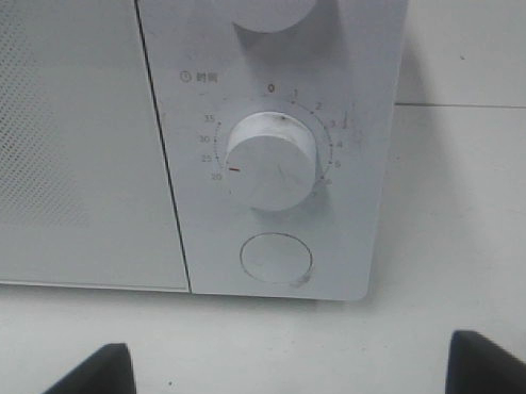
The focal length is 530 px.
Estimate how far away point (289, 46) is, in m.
0.191
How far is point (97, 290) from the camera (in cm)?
29.6
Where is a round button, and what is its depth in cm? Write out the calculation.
Location: (273, 258)
Opposite edges: (241, 258), (312, 258)
Size in pixels = 312 - 241 = 71 px
True size ≈ 3.5 cm
Distance = focal length × true size / size in pixels = 530 × 3.5 / 71 = 26.1 cm
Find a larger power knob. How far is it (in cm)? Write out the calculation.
Location: (270, 170)
Opposite edges: (267, 210), (277, 113)
Size in pixels = √((277 - 267)² + (210 - 113)²) = 98 px
True size ≈ 4.0 cm
Distance = focal length × true size / size in pixels = 530 × 4.0 / 98 = 21.6 cm
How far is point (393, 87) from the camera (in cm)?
19.9
